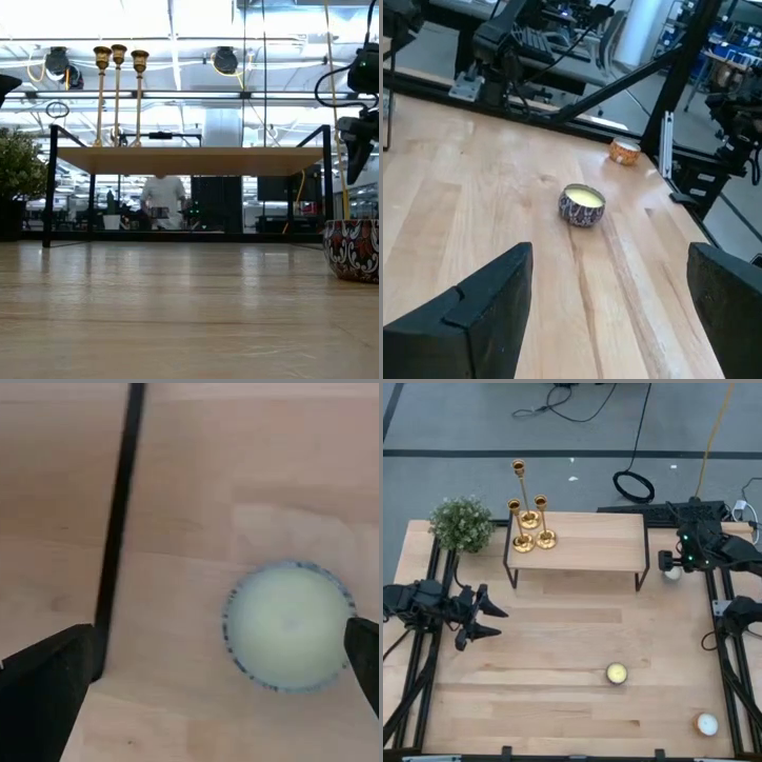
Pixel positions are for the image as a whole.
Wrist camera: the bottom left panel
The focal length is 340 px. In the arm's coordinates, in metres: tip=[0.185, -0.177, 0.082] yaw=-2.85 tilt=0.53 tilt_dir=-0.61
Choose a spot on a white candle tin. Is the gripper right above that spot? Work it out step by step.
White candle tin: at (288, 625)
Spot straight below the gripper: (250, 619)
Error right in the picture ≈ 0.017 m
Error up in the picture ≈ -0.002 m
Picture right, in the arm's axes = (cos(yaw), sin(yaw)) = (cos(-2.85), sin(-2.85)) = (-0.958, -0.287)
Picture up, in the arm's axes = (-sin(yaw), cos(yaw)) = (0.287, -0.958)
Move = error right · picture right + error up · picture up = 0.017 · (-0.958, -0.287) + (-0.002) · (0.287, -0.958) = (-0.017, -0.003) m
Goal = tip + move = (0.185, -0.177) + (-0.017, -0.003) = (0.168, -0.180) m
Length of the move = √((-0.017)² + (-0.003)²) = 0.017 m
Lined up (within 0.02 m)? 0.017 < 0.02, so yes
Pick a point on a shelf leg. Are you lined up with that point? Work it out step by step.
Shelf leg: at (117, 520)
Spot straight below the gripper: (250, 619)
Error right in the picture ≈ -0.092 m
Error up in the picture ≈ 0.059 m
Picture right, in the arm's axes = (cos(yaw), sin(yaw)) = (cos(-2.85), sin(-2.85)) = (-0.958, -0.287)
Picture up, in the arm's axes = (-sin(yaw), cos(yaw)) = (0.287, -0.958)
Move = error right · picture right + error up · picture up = -0.092 · (-0.958, -0.287) + 0.059 · (0.287, -0.958) = (0.105, -0.030) m
Goal = tip + move = (0.185, -0.177) + (0.105, -0.030) = (0.290, -0.207) m
Length of the move = √(0.105² + (-0.030)²) = 0.109 m
Lined up (within 0.02 m)? 0.109 ≥ 0.02, so no
